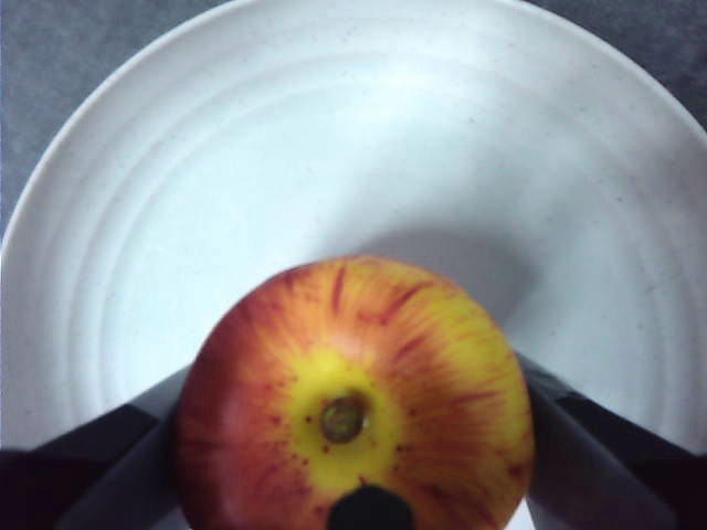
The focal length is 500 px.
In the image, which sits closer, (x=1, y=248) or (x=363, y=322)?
(x=363, y=322)

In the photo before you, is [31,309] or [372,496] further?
[31,309]

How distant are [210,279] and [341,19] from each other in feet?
0.262

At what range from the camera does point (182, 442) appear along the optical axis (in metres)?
0.087

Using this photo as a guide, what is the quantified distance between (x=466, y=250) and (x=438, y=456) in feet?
0.235

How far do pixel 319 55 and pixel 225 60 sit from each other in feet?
0.078

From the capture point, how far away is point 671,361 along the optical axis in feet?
0.414

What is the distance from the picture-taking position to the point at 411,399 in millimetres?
82

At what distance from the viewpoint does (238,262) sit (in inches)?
5.78

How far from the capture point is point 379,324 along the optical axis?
8.4cm

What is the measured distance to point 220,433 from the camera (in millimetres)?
82

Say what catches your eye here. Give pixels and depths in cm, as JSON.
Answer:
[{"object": "plate", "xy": [333, 145], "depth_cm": 14.1}, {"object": "apple", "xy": [354, 399], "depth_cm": 8.2}]

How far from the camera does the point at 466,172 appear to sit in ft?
0.443

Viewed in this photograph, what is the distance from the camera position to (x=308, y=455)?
8.0 centimetres

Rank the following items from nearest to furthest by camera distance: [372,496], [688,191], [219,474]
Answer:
[372,496] < [219,474] < [688,191]

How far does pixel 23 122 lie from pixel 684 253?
19.2 cm

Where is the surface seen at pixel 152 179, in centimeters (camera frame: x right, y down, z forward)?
(-5.8, -2.3, 13.9)

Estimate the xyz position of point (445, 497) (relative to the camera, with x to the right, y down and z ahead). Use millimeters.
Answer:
(13, 37, 79)
